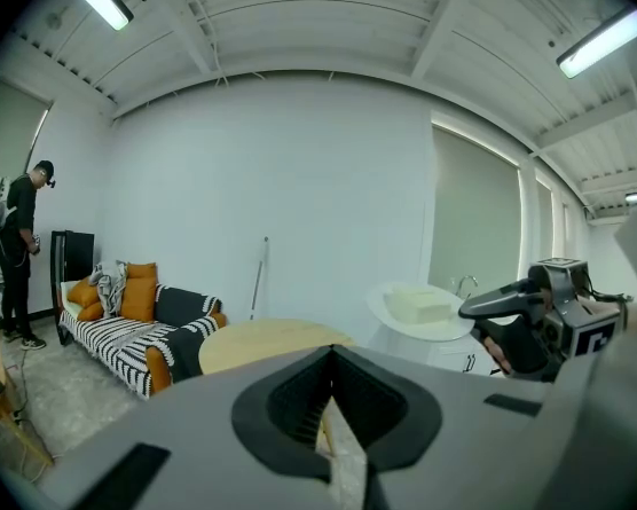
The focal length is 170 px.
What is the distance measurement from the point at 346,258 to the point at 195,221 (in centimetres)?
122.2

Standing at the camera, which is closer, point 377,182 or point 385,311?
point 385,311

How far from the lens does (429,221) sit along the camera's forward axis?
1147mm

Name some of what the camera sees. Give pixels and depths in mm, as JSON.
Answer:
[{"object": "plate", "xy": [421, 311], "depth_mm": 184}, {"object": "table", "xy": [267, 345], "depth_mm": 584}]

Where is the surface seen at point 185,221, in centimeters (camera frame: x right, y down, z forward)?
(-110.3, -28.0, 124.5)

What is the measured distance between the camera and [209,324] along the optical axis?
38.80 inches

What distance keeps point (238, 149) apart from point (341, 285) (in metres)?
1.335

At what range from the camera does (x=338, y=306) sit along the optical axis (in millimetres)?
1190

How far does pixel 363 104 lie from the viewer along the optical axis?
3.828 feet

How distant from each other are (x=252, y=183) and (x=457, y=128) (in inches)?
75.59

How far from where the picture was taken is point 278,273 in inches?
47.66

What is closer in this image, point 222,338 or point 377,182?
point 222,338

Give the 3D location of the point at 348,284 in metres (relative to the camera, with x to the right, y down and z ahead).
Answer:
(0.212, 0.210, 1.185)

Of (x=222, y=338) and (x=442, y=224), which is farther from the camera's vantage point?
(x=442, y=224)

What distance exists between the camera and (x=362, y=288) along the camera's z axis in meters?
1.181

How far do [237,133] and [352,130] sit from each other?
3.055 ft

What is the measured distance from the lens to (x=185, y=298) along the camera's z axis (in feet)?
3.854

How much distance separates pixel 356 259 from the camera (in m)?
1.182
